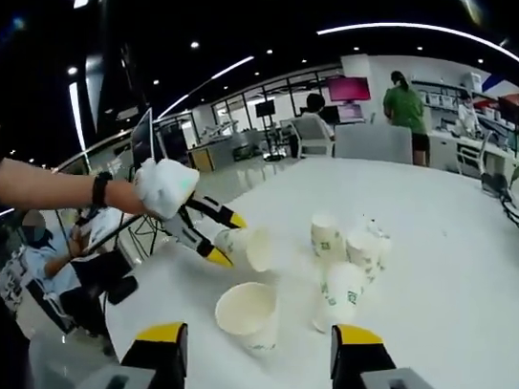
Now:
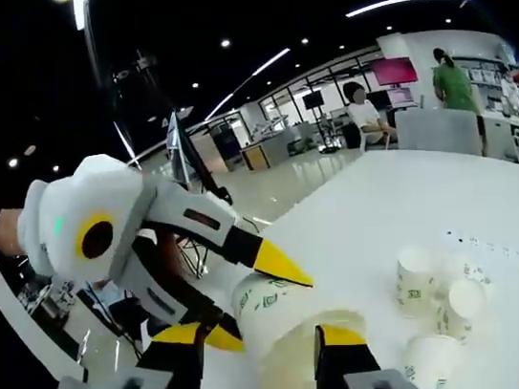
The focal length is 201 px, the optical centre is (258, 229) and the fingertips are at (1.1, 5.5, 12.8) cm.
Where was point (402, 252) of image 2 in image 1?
[316, 216]
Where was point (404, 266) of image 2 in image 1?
[315, 223]
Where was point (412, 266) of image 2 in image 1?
[321, 223]
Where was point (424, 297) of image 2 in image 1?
[334, 249]
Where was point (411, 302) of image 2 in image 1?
[324, 253]
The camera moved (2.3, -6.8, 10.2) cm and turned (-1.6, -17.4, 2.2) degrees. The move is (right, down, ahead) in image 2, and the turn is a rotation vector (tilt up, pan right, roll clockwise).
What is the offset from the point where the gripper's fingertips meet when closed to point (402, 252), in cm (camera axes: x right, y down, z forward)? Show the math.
Match in image 1: (316, 216)
Lens distortion: too large to triangulate
Depth ~ 20.5 cm
Right of the camera ~ 18.3 cm
Down from the camera ~ 3.0 cm
From the fingertips = (right, down, depth) - fingertips = (18.3, 3.0, 20.5) - (1.1, 5.5, 12.8) = (17.2, -2.5, 7.7) cm
Between the fingers? no
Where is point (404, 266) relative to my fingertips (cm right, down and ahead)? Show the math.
Match in image 1: (315, 223)
Lens distortion: too large to triangulate
Depth ~ 18.8 cm
Right of the camera ~ 17.3 cm
Down from the camera ~ 4.3 cm
From the fingertips = (right, down, depth) - fingertips = (17.3, 4.3, 18.8) - (1.1, 5.5, 12.8) = (16.2, -1.2, 6.0) cm
Between the fingers? no
